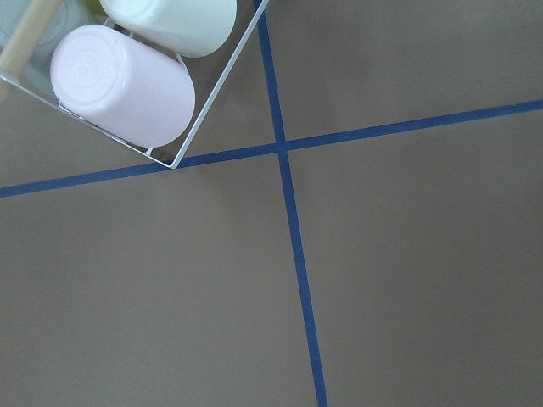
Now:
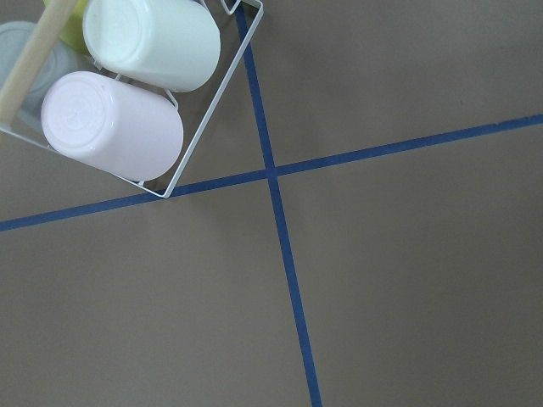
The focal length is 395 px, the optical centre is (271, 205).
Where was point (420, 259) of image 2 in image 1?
[429, 240]
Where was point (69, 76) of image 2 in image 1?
[81, 29]
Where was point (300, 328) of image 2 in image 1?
[305, 305]
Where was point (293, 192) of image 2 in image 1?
[303, 168]
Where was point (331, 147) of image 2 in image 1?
[344, 123]
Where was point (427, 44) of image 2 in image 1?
[446, 20]
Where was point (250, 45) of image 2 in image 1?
[265, 14]
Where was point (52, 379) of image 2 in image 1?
[52, 347]
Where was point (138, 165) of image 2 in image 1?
[150, 128]
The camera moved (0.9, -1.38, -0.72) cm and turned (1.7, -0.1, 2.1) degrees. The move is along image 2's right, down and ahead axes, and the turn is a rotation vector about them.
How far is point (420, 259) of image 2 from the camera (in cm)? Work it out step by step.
Same point in image 1: (429, 240)
Lens distortion: small
Without the rotation = (429, 240) rotated by (-1.7, 0.1, -2.1) degrees = (432, 246)
Parallax in y = 246 − 259 = -13 px
Pixels from centre = 246 − 205 = 41 px
Depth = (focal length × move down − pixels from centre × move ahead) ÷ parallax = (395 × (-1.38) − 41 × (-0.72)) ÷ (-13) = (-545.1 − (-29.52)) ÷ (-13) = -515.58 ÷ (-13) = 39.7 cm
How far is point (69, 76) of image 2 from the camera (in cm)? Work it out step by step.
Same point in image 1: (81, 29)
Lens distortion: small
Without the rotation = (81, 29) rotated by (-1.7, 0.1, -2.1) degrees = (78, 50)
Parallax in y = 50 − 76 = -26 px
Pixels from centre = 50 − 205 = -155 px
Depth = (focal length × move down − pixels from centre × move ahead) ÷ parallax = (395 × (-1.38) − (-155) × (-0.72)) ÷ (-26) = (-545.1 − 111.6) ÷ (-26) = -656.7 ÷ (-26) = 25.3 cm
